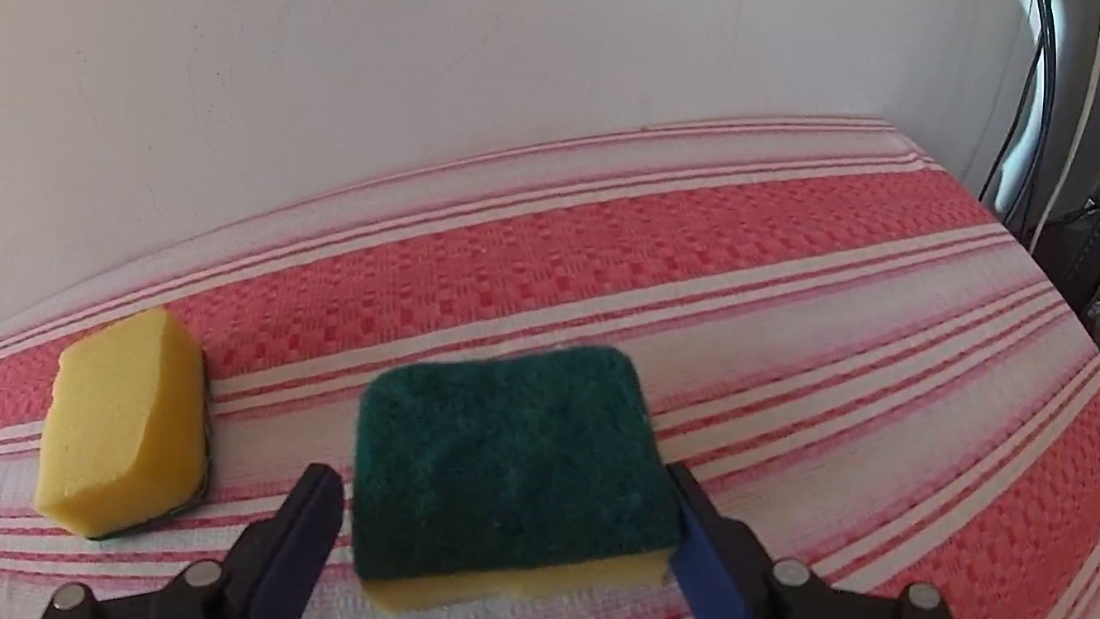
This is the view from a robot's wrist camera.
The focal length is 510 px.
What is the depth value of the green-topped sponge @ [500, 477]? around 10.0 cm
Determine whether the green-topped sponge @ [500, 477] is narrower than 10 cm. (Y/N) Y
